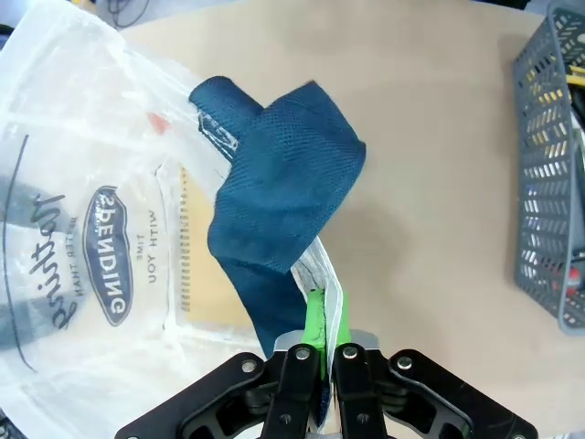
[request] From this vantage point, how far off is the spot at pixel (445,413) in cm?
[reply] About 7.5 cm from the camera.
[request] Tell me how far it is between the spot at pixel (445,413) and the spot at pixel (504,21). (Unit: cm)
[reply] Looks like 43.7 cm.
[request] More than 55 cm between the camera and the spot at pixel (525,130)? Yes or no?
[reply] No.
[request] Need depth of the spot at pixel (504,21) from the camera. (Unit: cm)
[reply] Depth: 29.8 cm.
